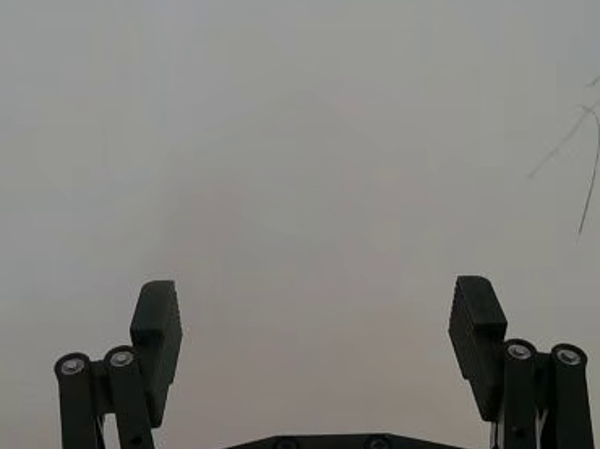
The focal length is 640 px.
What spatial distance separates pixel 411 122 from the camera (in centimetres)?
45.9

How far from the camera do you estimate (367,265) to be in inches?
18.28

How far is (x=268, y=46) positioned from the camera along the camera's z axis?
1.297 feet

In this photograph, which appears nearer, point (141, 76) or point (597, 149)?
point (141, 76)

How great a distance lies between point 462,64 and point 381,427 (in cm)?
27.8

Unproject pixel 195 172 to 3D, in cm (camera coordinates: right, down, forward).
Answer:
(-6.3, -3.1, 38.3)

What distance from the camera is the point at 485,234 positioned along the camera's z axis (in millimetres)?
522

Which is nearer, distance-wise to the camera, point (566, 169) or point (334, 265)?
point (334, 265)

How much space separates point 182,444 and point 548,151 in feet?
1.208

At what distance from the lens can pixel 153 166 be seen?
0.369 metres

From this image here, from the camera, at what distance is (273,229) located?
0.417m

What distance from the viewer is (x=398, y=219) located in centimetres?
47.2

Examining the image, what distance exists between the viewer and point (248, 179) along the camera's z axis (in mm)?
403

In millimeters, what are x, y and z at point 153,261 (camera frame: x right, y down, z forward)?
(-86, 22, 375)

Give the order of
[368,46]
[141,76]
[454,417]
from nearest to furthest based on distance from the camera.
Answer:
1. [141,76]
2. [368,46]
3. [454,417]

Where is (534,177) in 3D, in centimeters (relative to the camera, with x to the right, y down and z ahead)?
(19.3, -3.8, 52.7)

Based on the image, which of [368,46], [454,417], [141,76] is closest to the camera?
[141,76]

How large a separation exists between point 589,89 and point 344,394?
0.327 m

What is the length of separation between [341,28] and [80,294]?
233 millimetres

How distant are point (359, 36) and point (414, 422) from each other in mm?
294

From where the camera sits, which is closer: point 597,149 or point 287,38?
point 287,38

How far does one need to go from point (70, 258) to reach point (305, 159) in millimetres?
161

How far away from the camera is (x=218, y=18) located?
37.6 cm
